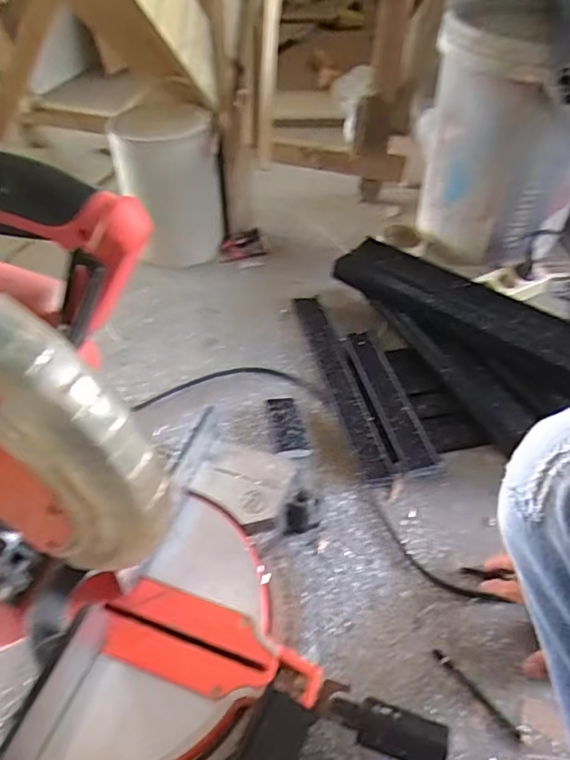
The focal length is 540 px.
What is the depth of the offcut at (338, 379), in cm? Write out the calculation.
Edges: (304, 298), (384, 483)
Real size: about 30.5 cm
Size in the image = sqrt((384 - 304)^2 + (483 - 298)^2) = 202 px
Distance from the camera = focal length * real size / size in the image = 540 * 30.5 / 202 = 81.5 cm
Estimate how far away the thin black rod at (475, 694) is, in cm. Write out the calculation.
Edges: (433, 649), (522, 739)
Real size: about 12.4 cm
Size in the image = sqrt((522 - 433)^2 + (739 - 649)^2) = 127 px
Distance from the camera = focal length * real size / size in the image = 540 * 12.4 / 127 = 52.7 cm
